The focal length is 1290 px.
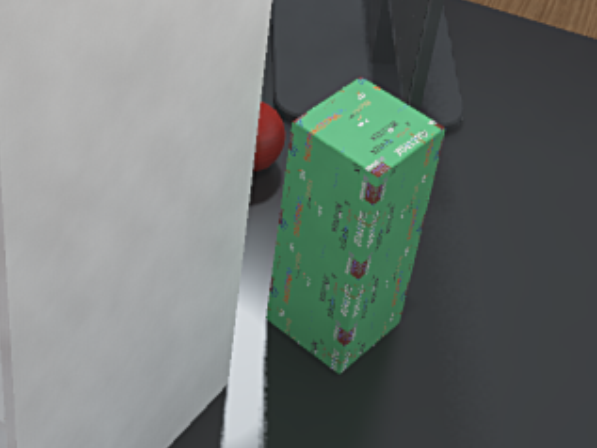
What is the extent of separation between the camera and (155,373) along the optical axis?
31.48 inches

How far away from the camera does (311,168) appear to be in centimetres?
84.4

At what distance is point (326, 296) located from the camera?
2.962 feet

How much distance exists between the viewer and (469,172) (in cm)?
111.1

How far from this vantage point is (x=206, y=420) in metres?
0.898

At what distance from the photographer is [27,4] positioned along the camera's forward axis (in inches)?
19.91

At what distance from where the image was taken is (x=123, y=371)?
29.79 inches
